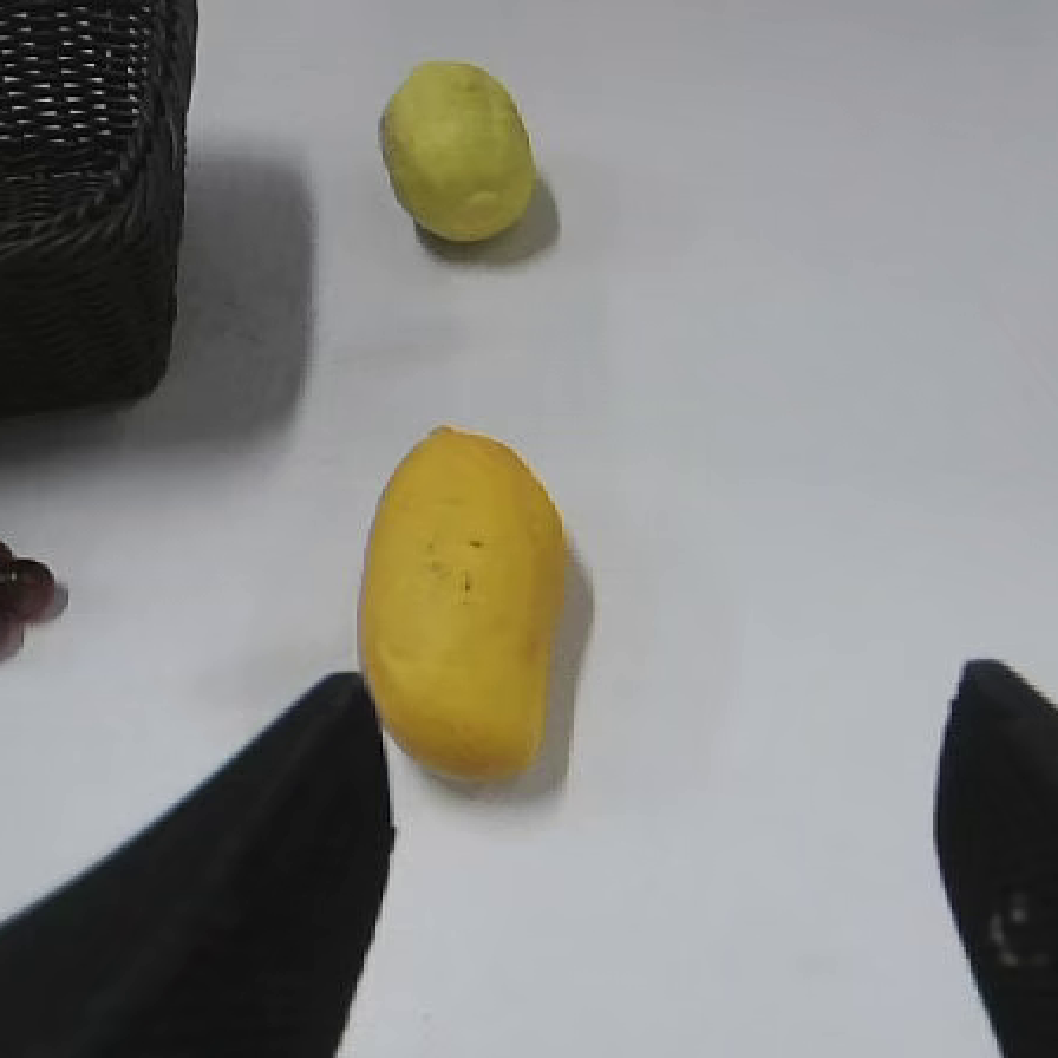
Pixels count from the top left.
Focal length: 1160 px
(1) Tell me how wide the lemon at [459, 149] is. [centimetres]
Solution: 5.6 centimetres
(2) Need depth of the lemon at [459, 149] from the camera. [centimetres]
Solution: 43.2 centimetres
(3) Where along the depth axis is the mango at [464, 603], counting from the camera? [centimetres]
Solution: 31.0 centimetres
(4) Determine the distance from the mango at [464, 603] to the bench at [867, 355]. [centimetres]
Solution: 19.6 centimetres
